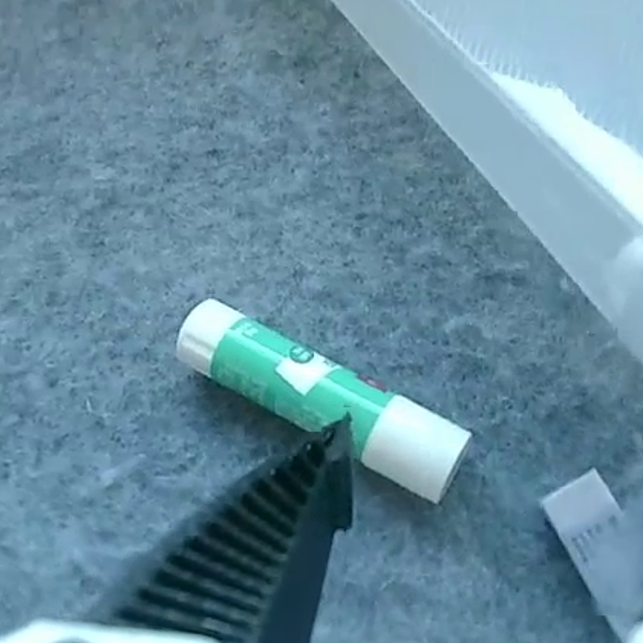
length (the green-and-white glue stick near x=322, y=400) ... 85mm.
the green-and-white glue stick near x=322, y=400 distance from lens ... 182mm.
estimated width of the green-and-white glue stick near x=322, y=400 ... 20mm.
